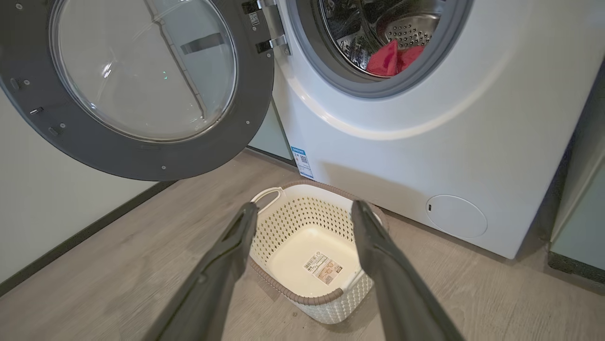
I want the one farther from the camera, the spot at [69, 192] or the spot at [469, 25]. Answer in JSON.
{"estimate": "spot at [69, 192]"}
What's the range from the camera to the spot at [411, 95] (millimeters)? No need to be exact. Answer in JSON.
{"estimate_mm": 387}
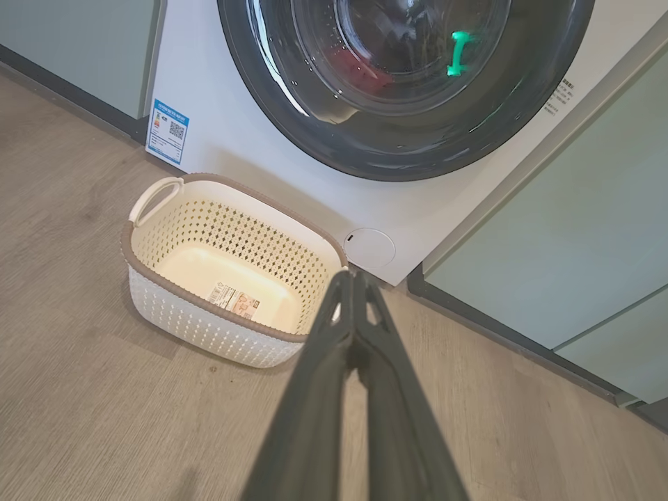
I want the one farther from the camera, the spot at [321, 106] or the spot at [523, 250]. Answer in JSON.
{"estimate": "spot at [523, 250]"}
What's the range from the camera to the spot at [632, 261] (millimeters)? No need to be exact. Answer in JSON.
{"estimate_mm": 609}
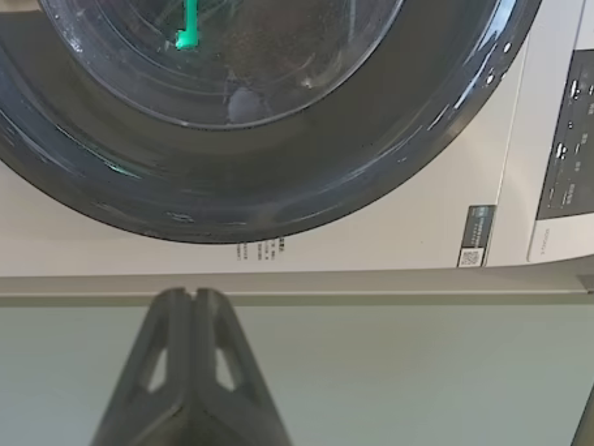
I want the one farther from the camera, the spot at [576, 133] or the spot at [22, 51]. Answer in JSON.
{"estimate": "spot at [576, 133]"}
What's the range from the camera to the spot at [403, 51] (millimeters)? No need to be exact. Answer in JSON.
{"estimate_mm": 518}
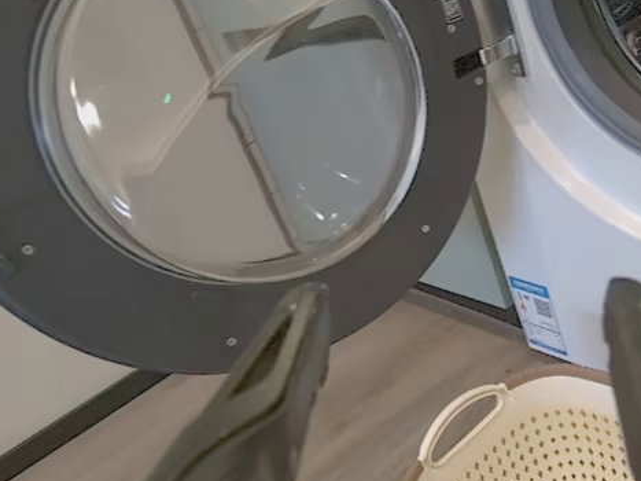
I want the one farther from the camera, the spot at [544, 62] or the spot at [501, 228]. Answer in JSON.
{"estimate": "spot at [501, 228]"}
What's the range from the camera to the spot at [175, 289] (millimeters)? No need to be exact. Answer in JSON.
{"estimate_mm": 575}
